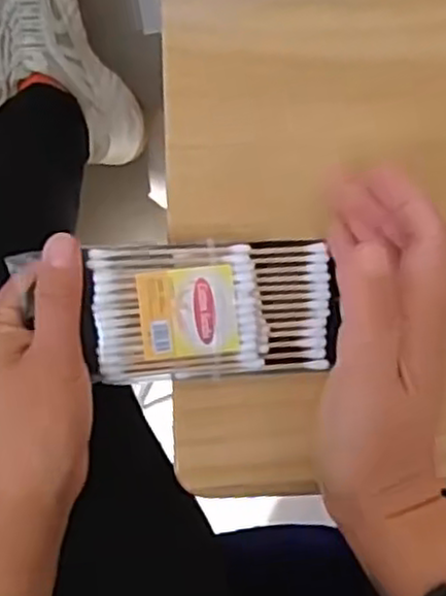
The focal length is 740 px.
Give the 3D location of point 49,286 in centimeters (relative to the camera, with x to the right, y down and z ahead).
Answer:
(-7.5, -0.5, 31.2)

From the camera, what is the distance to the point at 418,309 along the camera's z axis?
28.5 cm

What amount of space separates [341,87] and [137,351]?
0.150m

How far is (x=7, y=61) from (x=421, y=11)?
0.527m

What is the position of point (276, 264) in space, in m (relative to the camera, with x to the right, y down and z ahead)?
(0.024, -0.015, 0.343)

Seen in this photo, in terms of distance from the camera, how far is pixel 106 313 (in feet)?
1.050

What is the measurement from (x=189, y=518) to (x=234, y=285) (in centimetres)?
15.9

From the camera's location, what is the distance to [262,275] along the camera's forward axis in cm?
34.1

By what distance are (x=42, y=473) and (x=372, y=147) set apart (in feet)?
0.676

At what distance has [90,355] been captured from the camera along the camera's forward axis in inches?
12.61

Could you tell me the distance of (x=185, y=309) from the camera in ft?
1.070

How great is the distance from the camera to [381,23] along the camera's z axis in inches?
13.62

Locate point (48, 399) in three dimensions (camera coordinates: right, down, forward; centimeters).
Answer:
(-7.3, 4.3, 30.2)

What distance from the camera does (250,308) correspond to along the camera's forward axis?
33.2 centimetres

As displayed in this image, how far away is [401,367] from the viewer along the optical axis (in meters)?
0.275

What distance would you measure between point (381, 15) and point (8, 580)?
0.292 meters

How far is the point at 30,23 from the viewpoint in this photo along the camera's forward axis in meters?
0.758
